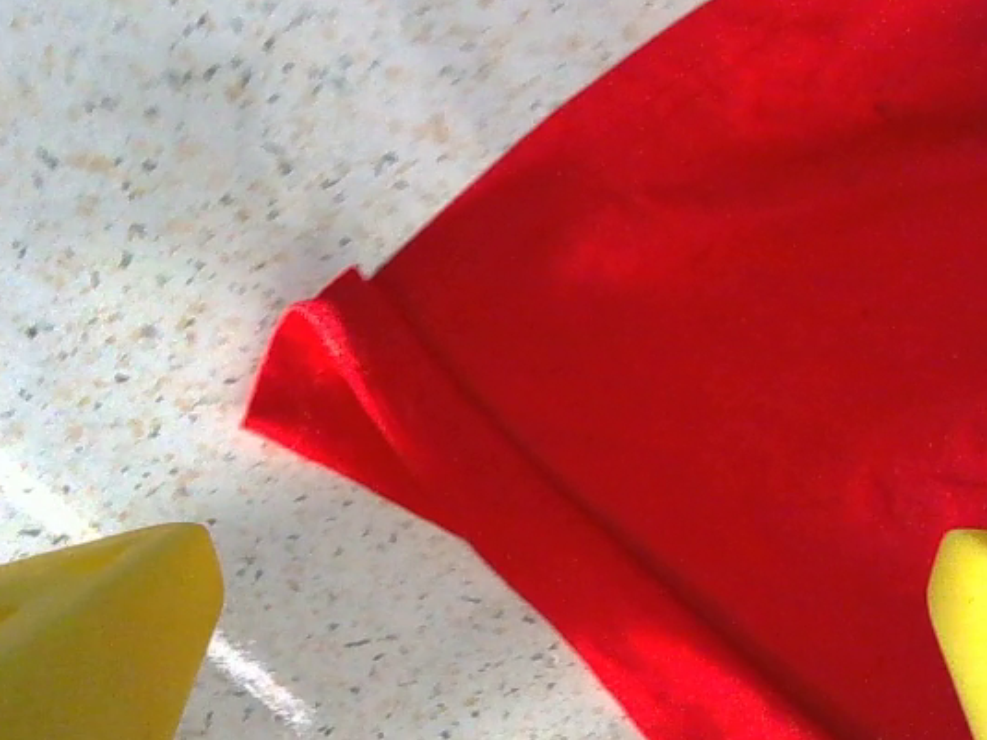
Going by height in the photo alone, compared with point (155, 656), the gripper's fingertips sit higher.
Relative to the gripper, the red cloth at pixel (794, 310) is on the right.
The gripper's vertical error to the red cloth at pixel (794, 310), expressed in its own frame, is 4.4 cm down.
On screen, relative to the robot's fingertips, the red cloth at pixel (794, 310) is higher.
